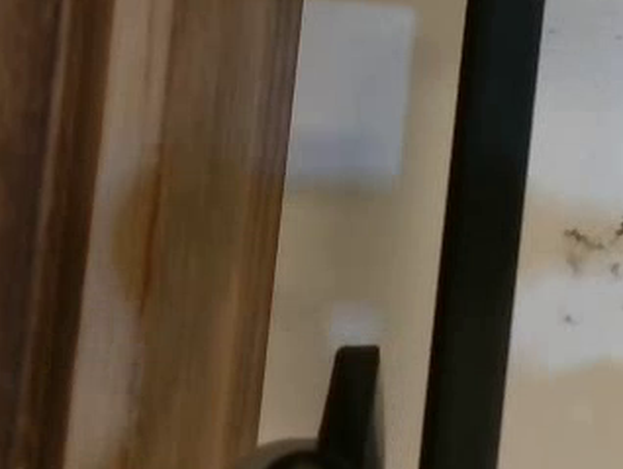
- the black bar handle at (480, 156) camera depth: 22 cm
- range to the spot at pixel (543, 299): 29 cm
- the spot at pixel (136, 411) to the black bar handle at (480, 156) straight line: 8 cm
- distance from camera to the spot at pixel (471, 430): 22 cm
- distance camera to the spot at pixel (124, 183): 18 cm
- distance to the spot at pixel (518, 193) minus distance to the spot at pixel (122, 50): 4 cm
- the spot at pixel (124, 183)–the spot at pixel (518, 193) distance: 8 cm
